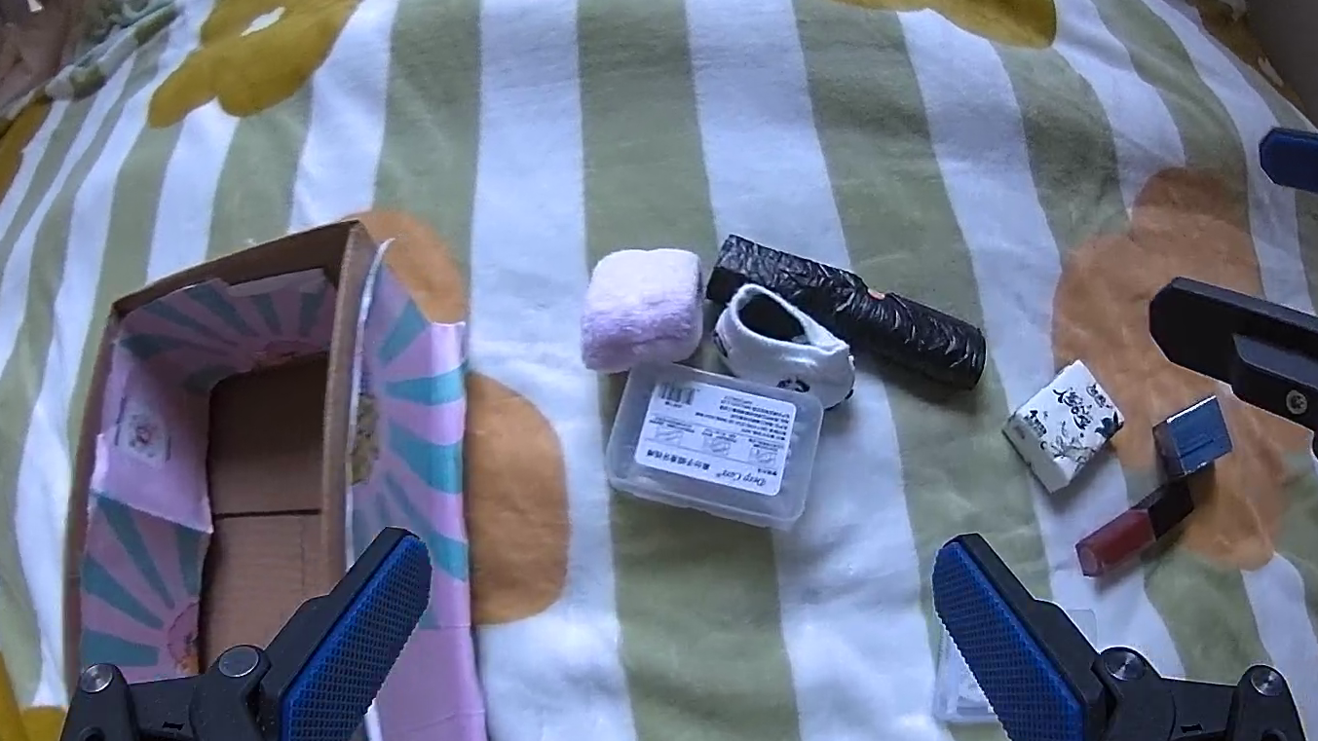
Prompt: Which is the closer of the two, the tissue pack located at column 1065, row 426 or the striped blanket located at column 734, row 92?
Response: Closer: the tissue pack

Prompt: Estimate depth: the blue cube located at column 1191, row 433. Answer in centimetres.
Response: About 24.0 cm from the camera.

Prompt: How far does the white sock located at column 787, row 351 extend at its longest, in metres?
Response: I'd put the white sock located at column 787, row 351 at 0.070 m.

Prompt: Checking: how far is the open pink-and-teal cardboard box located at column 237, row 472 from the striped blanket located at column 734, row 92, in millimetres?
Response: ~360 mm

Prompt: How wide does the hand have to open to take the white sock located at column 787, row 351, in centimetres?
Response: 3.6 cm, roughly.

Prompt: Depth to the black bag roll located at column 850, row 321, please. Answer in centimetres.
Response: Roughly 28.1 cm.

